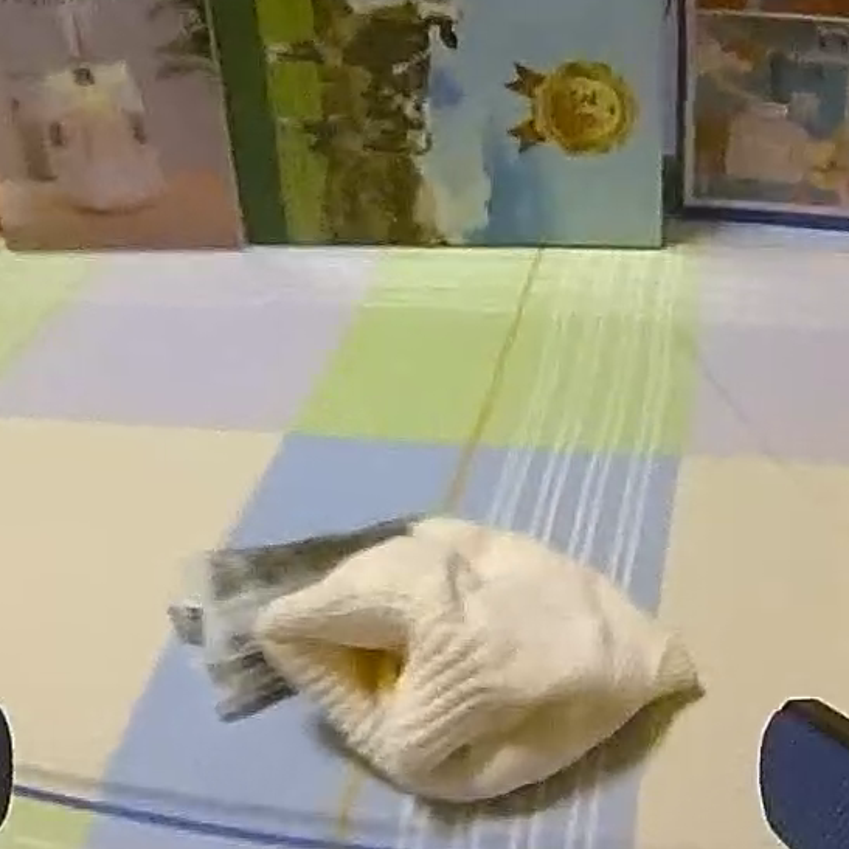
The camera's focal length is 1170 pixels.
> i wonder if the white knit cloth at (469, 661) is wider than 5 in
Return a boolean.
false
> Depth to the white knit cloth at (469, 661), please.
roughly 27.2 cm
